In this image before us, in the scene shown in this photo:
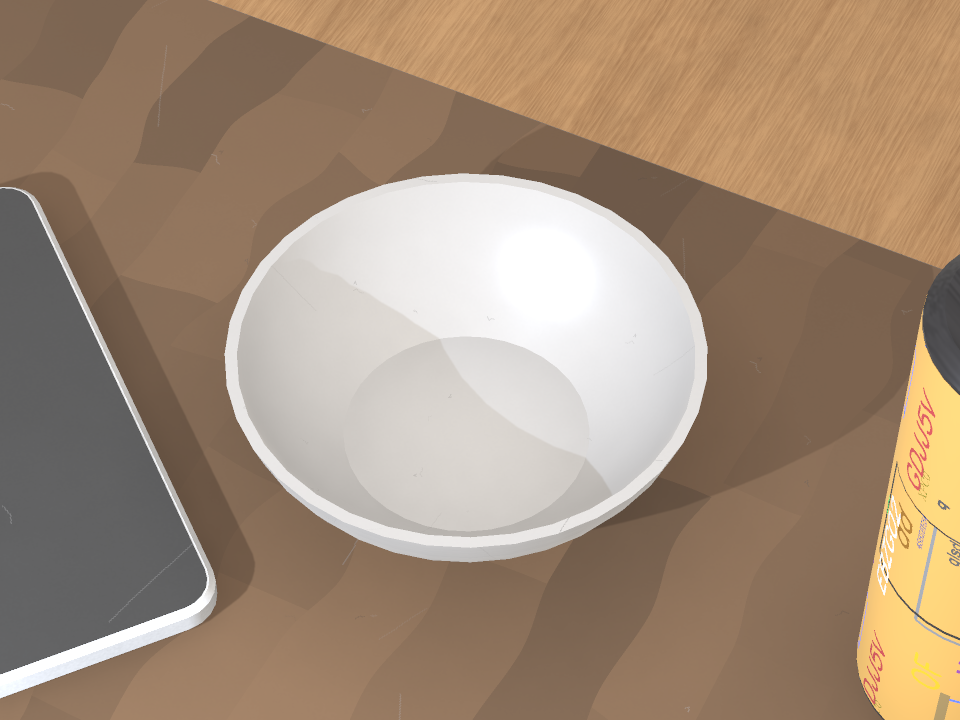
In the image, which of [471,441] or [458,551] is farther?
[471,441]

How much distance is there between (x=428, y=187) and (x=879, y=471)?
137 mm

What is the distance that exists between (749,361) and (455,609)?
0.360 ft

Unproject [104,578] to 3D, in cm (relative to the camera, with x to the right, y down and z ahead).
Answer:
(-9.1, 5.3, 67.5)

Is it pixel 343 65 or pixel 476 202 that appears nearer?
pixel 476 202

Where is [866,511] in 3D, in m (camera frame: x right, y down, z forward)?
(0.097, 0.038, 0.698)

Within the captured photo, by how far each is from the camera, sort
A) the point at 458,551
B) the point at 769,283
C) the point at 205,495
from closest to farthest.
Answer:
the point at 458,551 → the point at 205,495 → the point at 769,283

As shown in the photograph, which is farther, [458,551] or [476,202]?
[476,202]

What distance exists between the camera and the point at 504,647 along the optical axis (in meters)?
0.672

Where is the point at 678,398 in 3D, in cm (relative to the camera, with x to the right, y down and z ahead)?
(4.9, 1.0, 68.7)

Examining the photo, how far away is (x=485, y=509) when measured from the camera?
694 mm

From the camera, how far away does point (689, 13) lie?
2048 mm

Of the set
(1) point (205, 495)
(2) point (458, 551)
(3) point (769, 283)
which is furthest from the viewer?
(3) point (769, 283)

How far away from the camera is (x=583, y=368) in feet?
2.358

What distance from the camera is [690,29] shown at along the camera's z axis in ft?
6.683

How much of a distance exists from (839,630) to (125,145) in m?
0.248

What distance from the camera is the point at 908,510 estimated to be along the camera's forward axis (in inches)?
23.57

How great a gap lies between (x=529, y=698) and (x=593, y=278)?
11.8 cm

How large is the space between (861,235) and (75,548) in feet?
4.225

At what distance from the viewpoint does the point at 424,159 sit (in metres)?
0.775

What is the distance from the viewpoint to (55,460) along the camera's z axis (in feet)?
2.289

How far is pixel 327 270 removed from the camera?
28.21 inches

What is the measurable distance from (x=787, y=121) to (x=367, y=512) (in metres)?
1.330
